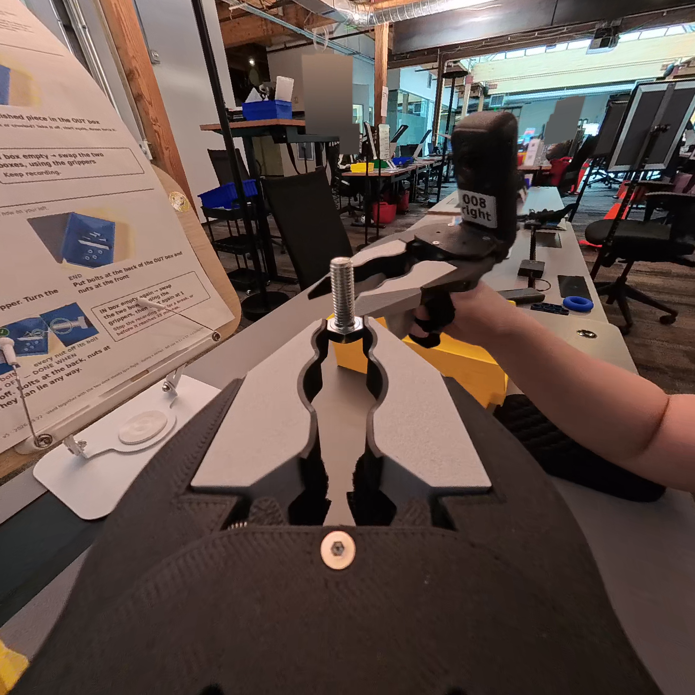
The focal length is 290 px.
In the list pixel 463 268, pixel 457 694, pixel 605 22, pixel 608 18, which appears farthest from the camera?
pixel 605 22

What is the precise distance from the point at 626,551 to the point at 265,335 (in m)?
0.633

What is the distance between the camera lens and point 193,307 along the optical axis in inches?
15.06

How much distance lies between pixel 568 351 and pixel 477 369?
0.112 meters

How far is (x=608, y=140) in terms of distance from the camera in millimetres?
2027

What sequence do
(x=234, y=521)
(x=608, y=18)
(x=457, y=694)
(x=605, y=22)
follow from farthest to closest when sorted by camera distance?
(x=605, y=22) > (x=608, y=18) > (x=234, y=521) > (x=457, y=694)

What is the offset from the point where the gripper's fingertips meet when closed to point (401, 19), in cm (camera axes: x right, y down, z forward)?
(83.1, -505.8, 435.0)

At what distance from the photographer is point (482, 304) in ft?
0.882

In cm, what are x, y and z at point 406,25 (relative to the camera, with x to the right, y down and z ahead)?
(99.3, -542.7, 492.0)

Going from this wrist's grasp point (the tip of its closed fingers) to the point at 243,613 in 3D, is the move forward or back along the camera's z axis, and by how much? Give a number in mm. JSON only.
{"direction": "back", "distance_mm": 109}

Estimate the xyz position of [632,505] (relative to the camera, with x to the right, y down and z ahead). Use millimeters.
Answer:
(323, 179, 330)

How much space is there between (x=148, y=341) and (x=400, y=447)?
36.1cm

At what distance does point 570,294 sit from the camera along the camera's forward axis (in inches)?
33.78

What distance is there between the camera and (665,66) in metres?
4.601

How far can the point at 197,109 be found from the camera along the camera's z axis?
14.293 ft

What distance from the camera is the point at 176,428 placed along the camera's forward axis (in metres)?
0.436

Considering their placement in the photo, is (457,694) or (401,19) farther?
(401,19)

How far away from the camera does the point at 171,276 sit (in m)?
0.366

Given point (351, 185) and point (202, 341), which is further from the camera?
point (351, 185)

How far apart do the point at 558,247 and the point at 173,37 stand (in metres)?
5.586

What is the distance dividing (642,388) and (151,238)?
0.579 metres

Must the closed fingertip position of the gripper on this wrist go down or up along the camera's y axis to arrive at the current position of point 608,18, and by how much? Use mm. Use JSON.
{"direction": "up", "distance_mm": 4438}

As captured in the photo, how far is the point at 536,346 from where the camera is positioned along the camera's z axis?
29.8 centimetres

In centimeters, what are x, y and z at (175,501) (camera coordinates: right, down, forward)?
(-3.6, 3.2, 6.1)

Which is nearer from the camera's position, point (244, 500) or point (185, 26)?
point (244, 500)

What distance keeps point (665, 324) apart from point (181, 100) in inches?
236.31

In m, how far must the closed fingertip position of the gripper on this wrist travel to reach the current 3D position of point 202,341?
0.288
